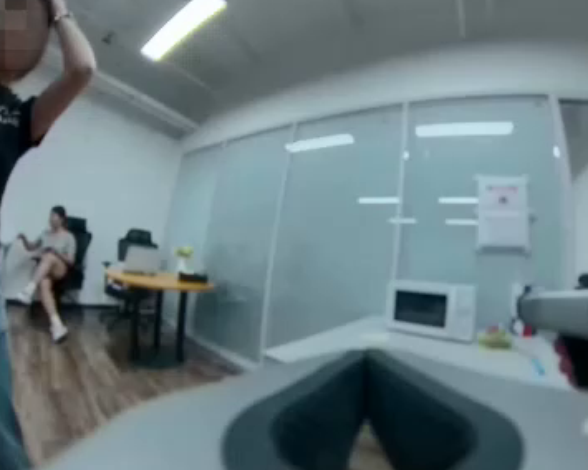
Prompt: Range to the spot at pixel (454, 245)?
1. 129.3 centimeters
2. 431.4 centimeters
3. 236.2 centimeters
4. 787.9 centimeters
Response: 1

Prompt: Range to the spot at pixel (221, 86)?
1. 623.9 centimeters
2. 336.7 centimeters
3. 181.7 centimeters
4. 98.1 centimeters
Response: 2

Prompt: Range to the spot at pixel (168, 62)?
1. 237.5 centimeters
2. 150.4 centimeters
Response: 1

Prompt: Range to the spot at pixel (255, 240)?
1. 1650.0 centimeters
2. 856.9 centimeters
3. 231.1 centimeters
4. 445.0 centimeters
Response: 3

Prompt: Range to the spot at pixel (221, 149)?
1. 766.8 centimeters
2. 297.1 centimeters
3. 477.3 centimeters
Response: 2

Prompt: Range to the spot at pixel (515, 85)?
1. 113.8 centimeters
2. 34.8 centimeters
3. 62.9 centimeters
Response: 1

